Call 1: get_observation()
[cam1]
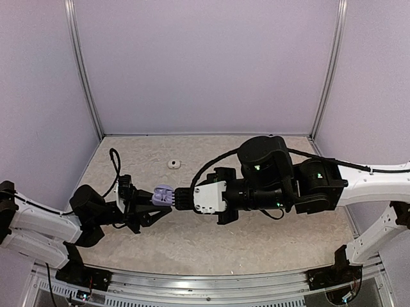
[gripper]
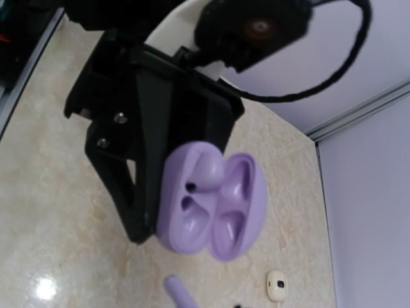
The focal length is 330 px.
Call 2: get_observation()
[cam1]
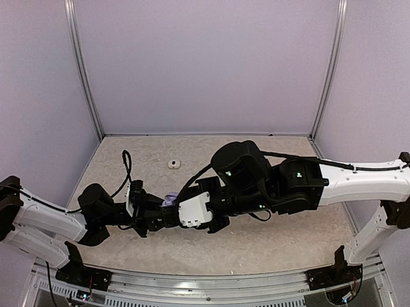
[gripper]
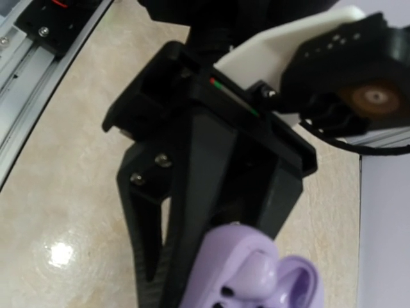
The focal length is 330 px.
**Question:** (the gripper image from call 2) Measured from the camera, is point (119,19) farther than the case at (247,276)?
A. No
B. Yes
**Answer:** B

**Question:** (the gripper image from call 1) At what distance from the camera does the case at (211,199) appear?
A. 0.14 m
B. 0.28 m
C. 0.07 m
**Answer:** A

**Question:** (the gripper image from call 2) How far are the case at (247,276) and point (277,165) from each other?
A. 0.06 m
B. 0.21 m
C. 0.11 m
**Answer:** A

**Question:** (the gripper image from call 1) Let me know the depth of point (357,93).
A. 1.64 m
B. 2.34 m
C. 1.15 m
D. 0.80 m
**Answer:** D

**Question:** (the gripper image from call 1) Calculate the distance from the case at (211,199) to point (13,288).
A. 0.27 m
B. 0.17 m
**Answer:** A

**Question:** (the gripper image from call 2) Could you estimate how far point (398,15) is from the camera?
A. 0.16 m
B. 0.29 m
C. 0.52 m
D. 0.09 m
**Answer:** C

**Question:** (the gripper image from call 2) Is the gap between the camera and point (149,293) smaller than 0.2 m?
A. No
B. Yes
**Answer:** B

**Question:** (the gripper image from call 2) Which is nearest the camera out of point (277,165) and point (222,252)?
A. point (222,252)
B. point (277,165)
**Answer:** A

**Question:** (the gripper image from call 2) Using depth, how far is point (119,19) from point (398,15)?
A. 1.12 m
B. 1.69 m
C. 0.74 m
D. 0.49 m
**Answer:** D

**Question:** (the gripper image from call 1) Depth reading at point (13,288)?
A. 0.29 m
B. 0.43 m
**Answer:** A

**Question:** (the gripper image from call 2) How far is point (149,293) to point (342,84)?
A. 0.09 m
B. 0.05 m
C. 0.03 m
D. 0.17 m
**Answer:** A

